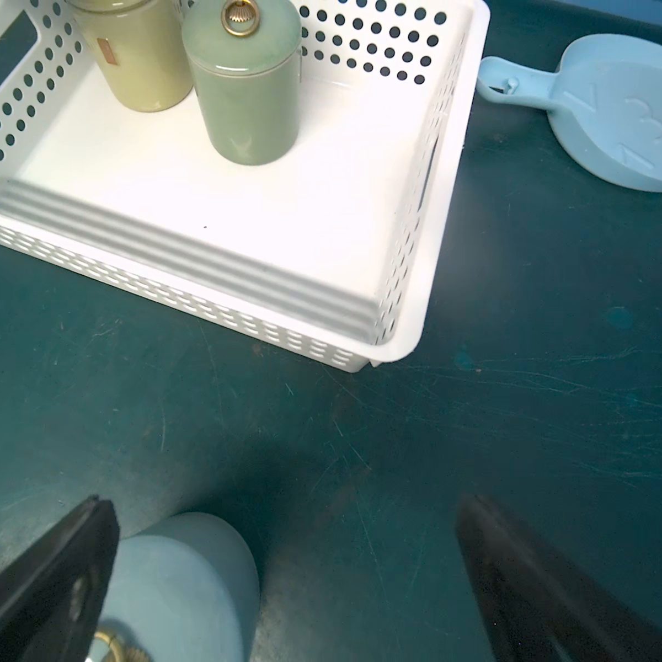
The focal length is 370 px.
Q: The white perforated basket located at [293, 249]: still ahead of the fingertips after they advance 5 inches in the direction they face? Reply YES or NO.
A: YES
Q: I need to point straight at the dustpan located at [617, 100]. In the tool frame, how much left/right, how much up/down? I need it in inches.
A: In gripper coordinates, pointing the fingers straight at the dustpan located at [617, 100] calls for a shift of 11.5 inches to the right and 4.0 inches up.
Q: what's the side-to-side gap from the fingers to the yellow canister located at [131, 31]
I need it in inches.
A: Just about 4.5 inches to the left.
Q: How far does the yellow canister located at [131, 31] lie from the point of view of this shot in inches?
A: 10.5 inches or so.
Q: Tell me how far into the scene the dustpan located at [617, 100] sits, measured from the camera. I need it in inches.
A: 12.9 inches from the camera.
